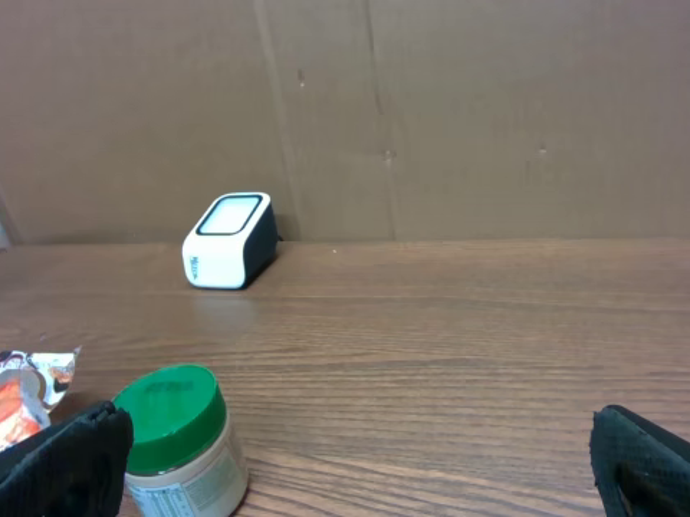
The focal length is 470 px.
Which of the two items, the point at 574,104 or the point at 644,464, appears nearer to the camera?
the point at 644,464

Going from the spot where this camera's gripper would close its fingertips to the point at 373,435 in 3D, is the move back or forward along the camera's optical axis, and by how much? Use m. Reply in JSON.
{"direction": "forward", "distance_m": 0.245}

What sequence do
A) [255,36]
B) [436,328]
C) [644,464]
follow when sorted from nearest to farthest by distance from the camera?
1. [644,464]
2. [436,328]
3. [255,36]

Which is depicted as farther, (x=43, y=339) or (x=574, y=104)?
(x=43, y=339)

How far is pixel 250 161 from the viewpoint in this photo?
68.6cm

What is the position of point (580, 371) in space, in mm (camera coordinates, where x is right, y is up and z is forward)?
(188, -90, 362)

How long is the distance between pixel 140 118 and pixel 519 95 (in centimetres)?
54.7

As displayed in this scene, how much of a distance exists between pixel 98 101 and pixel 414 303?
1.933 ft

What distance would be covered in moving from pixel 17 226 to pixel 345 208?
680 millimetres

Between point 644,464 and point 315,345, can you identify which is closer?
point 644,464

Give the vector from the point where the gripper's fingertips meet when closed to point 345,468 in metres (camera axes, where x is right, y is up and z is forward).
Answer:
(-0.004, -0.109, 0.222)

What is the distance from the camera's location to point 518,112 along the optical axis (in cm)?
53.6

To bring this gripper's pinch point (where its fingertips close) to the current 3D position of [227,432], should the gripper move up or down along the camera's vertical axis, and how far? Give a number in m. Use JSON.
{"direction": "down", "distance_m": 0.072}

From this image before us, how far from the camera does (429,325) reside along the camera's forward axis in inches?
17.88

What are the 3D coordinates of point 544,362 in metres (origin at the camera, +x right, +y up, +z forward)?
(0.166, -0.087, 0.379)

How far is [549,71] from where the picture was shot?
1.662 ft

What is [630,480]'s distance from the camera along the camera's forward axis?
0.08 metres

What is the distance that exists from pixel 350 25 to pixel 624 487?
576 millimetres

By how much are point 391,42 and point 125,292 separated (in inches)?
18.50

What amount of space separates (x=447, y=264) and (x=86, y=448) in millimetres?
509

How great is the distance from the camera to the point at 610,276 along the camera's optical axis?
0.48 m

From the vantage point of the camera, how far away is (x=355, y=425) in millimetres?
352

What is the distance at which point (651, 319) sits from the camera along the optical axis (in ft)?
1.33

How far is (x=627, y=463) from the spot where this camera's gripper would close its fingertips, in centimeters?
4.8

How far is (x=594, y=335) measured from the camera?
0.40 m

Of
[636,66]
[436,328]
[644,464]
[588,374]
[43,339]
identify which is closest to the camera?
[644,464]

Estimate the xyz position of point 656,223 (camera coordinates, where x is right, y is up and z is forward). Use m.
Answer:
(0.374, 0.042, 0.537)
